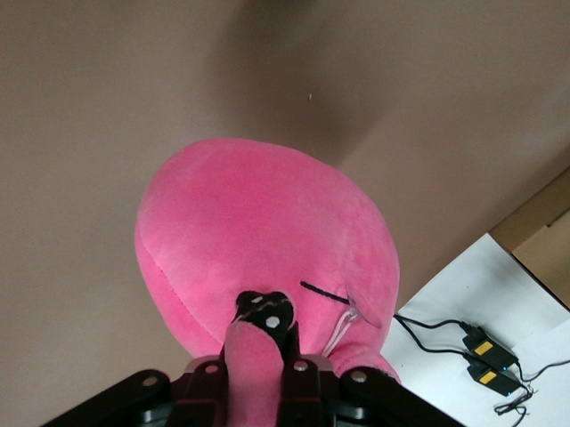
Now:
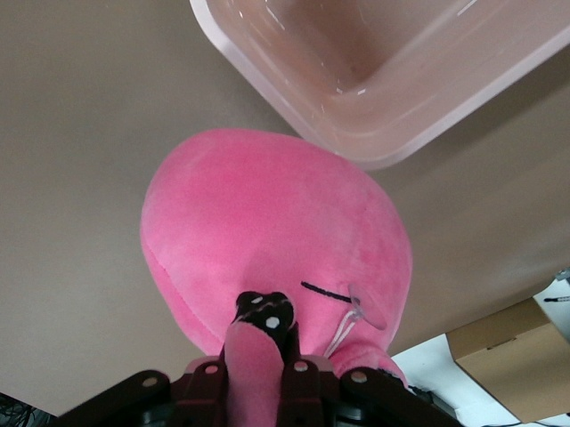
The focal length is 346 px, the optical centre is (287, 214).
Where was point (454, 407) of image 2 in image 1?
[510, 345]
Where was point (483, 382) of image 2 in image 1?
[546, 281]
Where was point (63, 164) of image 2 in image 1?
out of view
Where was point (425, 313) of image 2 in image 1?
[461, 205]
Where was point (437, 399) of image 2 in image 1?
[491, 336]
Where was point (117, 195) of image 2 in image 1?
[58, 83]
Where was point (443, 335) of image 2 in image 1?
[485, 236]
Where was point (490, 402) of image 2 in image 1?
[550, 327]
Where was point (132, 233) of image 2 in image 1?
[85, 143]
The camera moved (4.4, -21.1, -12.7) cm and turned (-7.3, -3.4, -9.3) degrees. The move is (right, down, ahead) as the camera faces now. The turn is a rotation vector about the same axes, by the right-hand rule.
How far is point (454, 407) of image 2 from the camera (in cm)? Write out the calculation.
In image 1: (510, 345)
Lens distortion: small
With the camera's turn undone = (510, 345) rotated by (7.3, 3.4, 9.3) degrees = (508, 336)
Parallax in y = 336 - 407 = -71 px
Pixels from centre = 336 - 214 = 122 px
Depth = (focal length · move down - pixels from centre · move ahead) / parallax = (346 · (-21.1) - 122 · (-12.7)) / (-71) = (-7300.6 - (-1549.4)) / (-71) = -5751.2 / (-71) = 81.0 cm
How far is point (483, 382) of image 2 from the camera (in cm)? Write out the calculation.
In image 1: (546, 281)
Lens distortion: small
With the camera's turn undone = (546, 281) rotated by (7.3, 3.4, 9.3) degrees = (561, 282)
Parallax in y = 282 - 382 = -100 px
Pixels from centre = 282 - 214 = 68 px
Depth = (focal length · move down - pixels from centre · move ahead) / parallax = (346 · (-21.1) - 68 · (-12.7)) / (-100) = (-7300.6 - (-863.6)) / (-100) = -6437 / (-100) = 64.4 cm
